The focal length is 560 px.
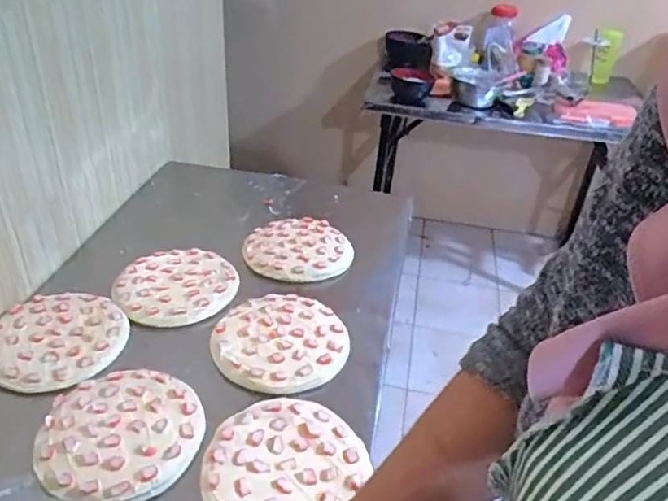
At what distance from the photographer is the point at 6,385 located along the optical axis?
2.406ft

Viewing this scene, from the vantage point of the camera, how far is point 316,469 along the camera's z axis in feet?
2.192

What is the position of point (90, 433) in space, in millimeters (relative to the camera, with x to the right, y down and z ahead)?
(-298, 225, 668)

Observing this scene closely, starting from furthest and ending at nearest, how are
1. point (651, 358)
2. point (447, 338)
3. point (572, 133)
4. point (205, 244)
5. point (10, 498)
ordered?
point (447, 338) → point (572, 133) → point (205, 244) → point (10, 498) → point (651, 358)

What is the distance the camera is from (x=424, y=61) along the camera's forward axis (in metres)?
2.010

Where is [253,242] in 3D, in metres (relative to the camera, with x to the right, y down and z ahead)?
(-0.154, -0.015, 1.059)

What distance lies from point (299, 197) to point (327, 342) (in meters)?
0.497

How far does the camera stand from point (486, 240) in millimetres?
2538

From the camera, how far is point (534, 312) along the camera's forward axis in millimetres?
381

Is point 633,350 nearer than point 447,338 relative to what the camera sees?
Yes

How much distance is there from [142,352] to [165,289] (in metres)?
0.134

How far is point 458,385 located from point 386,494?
0.096 m

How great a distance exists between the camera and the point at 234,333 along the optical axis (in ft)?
2.735

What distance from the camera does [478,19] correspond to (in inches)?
86.23

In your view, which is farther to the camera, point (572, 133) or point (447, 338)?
point (447, 338)

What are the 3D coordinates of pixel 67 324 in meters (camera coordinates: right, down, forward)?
(-0.406, 0.114, 0.830)

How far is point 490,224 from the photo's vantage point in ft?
8.447

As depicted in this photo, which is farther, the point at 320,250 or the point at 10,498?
the point at 320,250

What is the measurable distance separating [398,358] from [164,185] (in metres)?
0.995

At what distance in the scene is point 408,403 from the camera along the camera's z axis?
1710 mm

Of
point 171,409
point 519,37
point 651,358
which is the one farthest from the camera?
point 519,37

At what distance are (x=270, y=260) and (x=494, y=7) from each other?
1.751 m

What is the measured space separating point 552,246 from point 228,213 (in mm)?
1827
